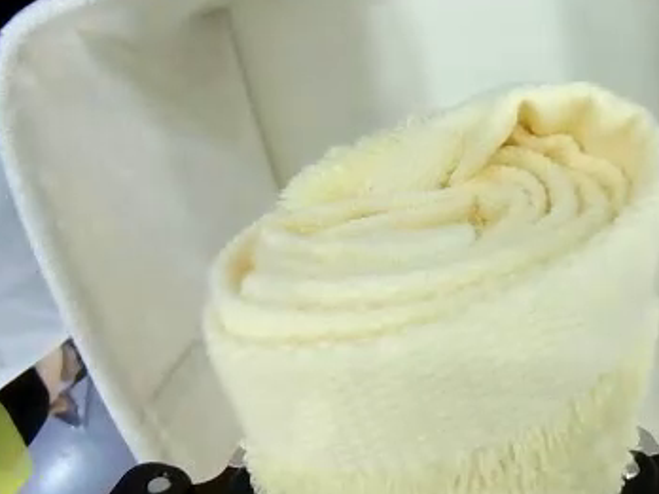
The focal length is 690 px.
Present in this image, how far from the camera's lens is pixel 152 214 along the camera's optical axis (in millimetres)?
234

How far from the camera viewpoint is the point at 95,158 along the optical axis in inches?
8.28

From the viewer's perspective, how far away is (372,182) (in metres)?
0.101

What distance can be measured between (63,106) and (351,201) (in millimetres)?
132

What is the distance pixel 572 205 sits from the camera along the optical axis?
0.292 feet

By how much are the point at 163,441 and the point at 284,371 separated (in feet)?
0.524

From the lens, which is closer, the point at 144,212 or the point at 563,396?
the point at 563,396

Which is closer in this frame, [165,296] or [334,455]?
[334,455]

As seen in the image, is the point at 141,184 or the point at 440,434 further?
the point at 141,184

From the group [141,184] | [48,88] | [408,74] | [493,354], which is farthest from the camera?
[408,74]

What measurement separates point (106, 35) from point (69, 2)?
0.047 m

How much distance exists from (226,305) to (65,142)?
12.6 centimetres

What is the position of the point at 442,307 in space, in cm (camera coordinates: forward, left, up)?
(8.4, -1.4, -0.8)

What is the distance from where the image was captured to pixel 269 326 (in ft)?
0.301

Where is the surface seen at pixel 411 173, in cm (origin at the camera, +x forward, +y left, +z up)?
(9.9, -1.2, 1.1)

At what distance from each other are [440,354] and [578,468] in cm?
2.8

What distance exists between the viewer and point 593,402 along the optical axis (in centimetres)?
8.9

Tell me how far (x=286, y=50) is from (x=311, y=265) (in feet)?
0.656

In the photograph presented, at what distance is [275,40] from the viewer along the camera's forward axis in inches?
10.86

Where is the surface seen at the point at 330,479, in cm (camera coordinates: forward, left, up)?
(9.1, 0.1, -3.2)

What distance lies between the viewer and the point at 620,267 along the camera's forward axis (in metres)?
0.086

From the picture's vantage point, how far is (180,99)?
243 mm

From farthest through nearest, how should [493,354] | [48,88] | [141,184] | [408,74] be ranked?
[408,74]
[141,184]
[48,88]
[493,354]
